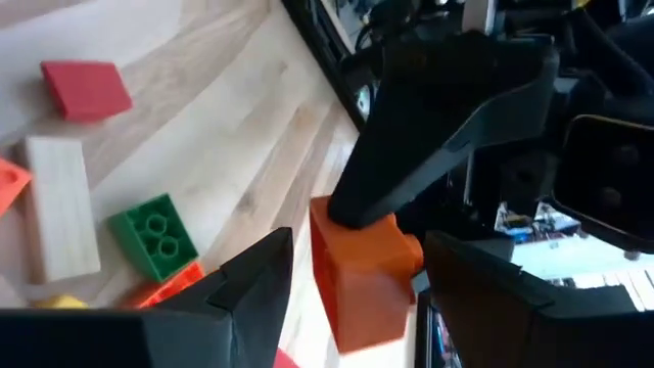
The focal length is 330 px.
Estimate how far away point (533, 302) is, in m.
0.061
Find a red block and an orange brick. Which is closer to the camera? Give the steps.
Red block: pixel (85, 82), depth ≈ 18.8 cm
Orange brick: pixel (366, 259), depth ≈ 8.2 cm
Compare the depths: 8.2 < 18.8
Closer: orange brick
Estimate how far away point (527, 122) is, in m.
0.108
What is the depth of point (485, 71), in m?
0.107
